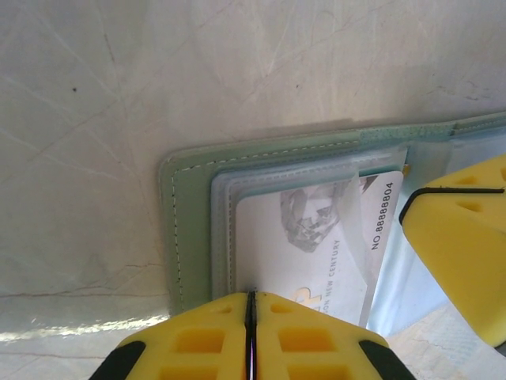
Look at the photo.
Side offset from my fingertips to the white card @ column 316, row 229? 2.0 cm right
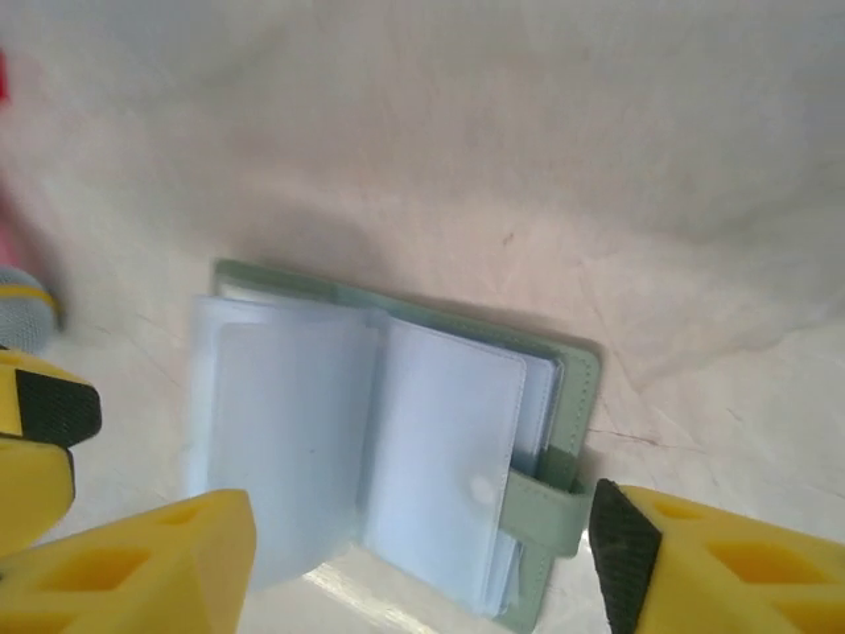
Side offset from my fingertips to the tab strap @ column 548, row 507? 3.9 cm right
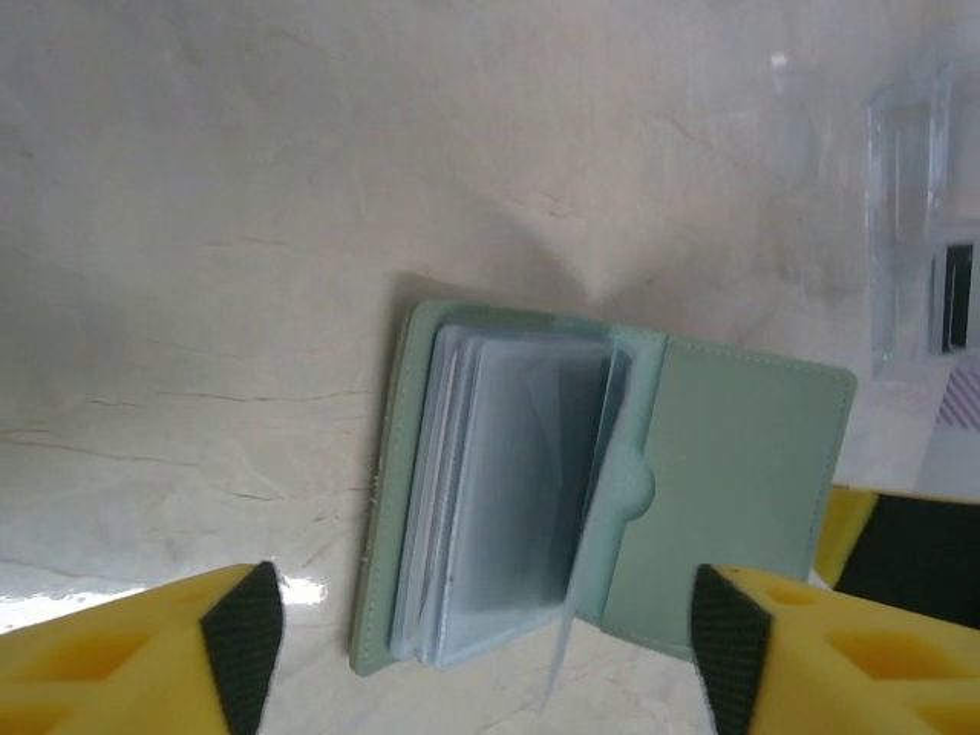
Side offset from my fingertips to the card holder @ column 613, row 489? 4.1 cm right
